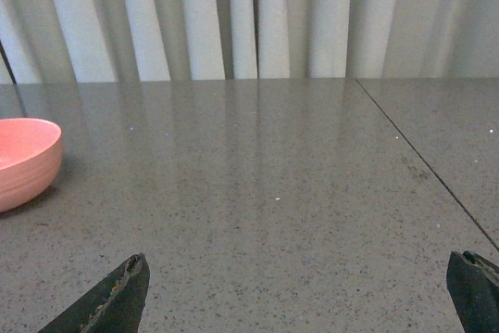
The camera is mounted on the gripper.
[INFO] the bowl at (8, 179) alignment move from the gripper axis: Left: 20.6 cm; down: 7.6 cm
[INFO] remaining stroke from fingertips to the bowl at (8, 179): 17.5 cm
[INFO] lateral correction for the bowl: Left
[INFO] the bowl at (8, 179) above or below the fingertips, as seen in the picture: Above
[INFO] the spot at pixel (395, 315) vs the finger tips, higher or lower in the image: Lower
